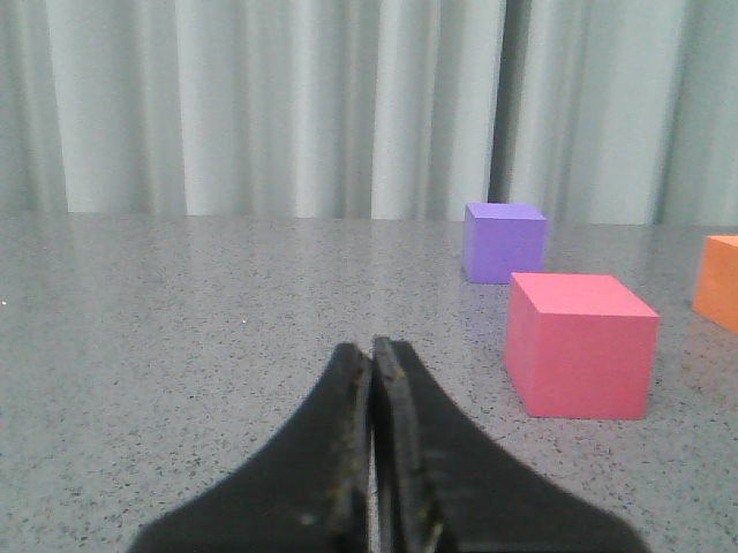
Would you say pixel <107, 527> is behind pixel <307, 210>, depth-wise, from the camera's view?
No

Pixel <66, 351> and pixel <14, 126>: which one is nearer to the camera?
pixel <66, 351>

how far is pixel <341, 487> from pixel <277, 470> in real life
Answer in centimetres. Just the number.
1

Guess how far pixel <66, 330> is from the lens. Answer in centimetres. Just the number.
39

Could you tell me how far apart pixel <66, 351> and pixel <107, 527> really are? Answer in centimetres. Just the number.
17

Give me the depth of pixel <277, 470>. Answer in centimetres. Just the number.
7

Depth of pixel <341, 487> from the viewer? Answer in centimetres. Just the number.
7

